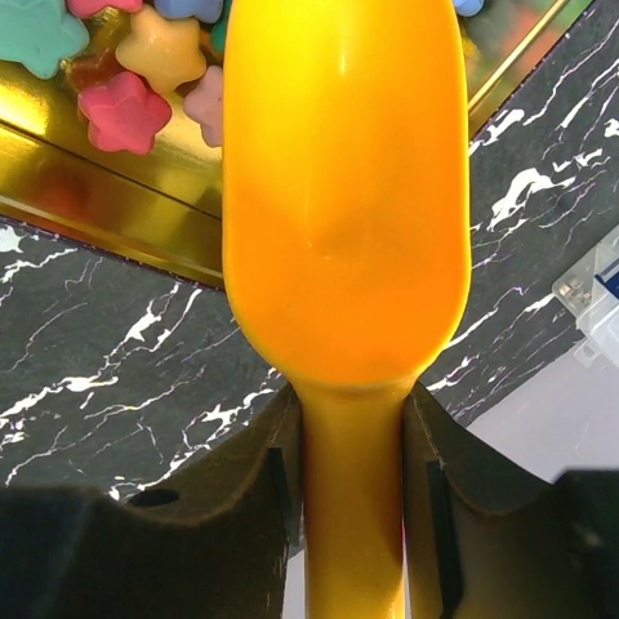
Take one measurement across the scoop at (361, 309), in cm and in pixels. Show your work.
Real size: about 5.5 cm
Opposite edges: (232, 309), (462, 309)
Apparent size = 462 - 232 = 230 px
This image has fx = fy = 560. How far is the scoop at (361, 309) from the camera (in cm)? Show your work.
Distance = focal length * real size / apparent size = 560 * 5.5 / 230 = 13.4 cm
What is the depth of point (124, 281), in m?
0.215
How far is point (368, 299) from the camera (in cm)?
13.6
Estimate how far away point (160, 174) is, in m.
0.184
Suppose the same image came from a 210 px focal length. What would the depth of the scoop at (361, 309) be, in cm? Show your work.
Distance = focal length * real size / apparent size = 210 * 5.5 / 230 = 5.0 cm
